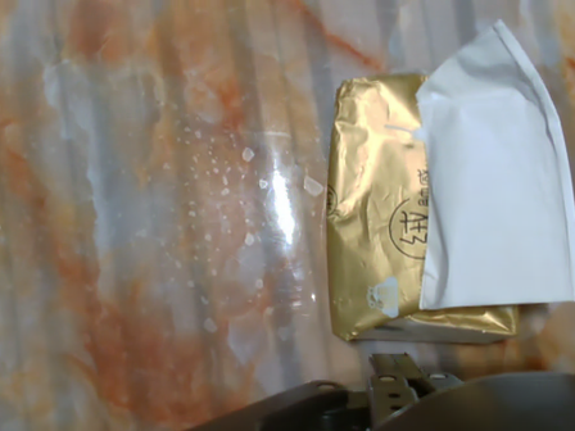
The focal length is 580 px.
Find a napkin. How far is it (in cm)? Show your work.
Pixel: (505, 241)
Opposite edges: (486, 30), (502, 303)
Span in the image = sqrt((502 - 486)^2 + (303 - 30)^2) = 273 px
True span ≈ 12.3 cm
Distance from the camera = focal length * true span / span in the image = 580 * 12.3 / 273 = 26.1 cm
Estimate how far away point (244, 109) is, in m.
0.35
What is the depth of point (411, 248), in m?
0.28
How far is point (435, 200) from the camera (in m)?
0.28
